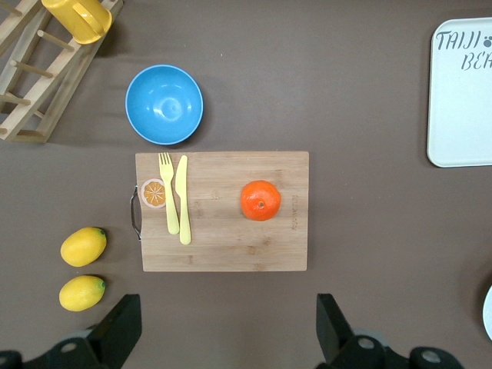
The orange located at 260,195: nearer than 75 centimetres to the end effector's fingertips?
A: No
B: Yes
B
